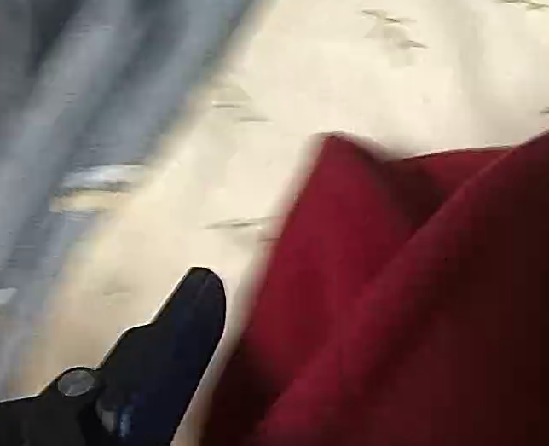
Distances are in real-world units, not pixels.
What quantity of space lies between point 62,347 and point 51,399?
0.297ft

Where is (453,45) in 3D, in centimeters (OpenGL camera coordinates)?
(5.3, 5.3, -14.5)

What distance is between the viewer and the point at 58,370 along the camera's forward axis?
15.6 centimetres

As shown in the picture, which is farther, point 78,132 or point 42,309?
point 78,132

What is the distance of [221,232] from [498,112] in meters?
0.086

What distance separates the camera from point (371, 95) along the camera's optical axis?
0.149 meters

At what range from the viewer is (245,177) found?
155mm

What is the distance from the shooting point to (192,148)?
16.8 centimetres

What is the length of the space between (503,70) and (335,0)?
0.064m

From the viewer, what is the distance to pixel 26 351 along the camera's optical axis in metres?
0.171

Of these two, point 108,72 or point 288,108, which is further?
point 108,72

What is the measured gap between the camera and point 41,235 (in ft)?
0.619

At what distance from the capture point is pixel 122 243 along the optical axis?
0.539 ft

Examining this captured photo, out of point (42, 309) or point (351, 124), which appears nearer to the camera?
point (351, 124)

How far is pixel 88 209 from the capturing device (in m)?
0.179

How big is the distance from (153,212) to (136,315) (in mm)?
33

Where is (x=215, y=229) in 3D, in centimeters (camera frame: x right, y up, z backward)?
(-1.7, -0.2, -15.1)
